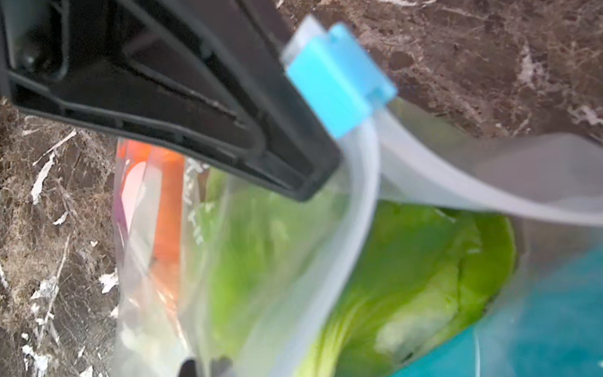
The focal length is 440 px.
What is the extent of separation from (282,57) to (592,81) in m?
0.30

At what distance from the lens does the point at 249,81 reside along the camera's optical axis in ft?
0.24

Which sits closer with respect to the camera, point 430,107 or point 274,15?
point 274,15

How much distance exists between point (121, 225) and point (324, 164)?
308mm

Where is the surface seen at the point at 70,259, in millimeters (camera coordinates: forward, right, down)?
(353, -200, 59)

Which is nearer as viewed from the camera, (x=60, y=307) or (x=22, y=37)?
(x=22, y=37)

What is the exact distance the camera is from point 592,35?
0.33 meters

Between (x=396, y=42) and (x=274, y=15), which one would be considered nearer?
(x=274, y=15)

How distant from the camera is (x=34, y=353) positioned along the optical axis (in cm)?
33.6

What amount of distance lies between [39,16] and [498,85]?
310 millimetres

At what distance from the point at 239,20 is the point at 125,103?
0.117 ft

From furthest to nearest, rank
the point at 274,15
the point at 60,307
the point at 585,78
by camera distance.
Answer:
1. the point at 60,307
2. the point at 585,78
3. the point at 274,15

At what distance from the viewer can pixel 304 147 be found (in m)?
0.08

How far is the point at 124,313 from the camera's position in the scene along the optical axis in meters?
0.33

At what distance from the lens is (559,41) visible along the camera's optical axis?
1.078 ft

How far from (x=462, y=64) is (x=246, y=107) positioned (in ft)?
0.96

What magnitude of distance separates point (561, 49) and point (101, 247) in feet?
1.19

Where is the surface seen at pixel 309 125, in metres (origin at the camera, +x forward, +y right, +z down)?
(0.080, 0.001, -0.011)

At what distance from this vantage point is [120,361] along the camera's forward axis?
0.32 m

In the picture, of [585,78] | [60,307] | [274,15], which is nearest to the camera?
[274,15]

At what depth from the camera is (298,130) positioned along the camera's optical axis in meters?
0.08

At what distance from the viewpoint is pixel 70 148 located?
38.5cm

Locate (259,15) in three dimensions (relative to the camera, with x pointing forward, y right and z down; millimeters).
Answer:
(75, -8, -29)
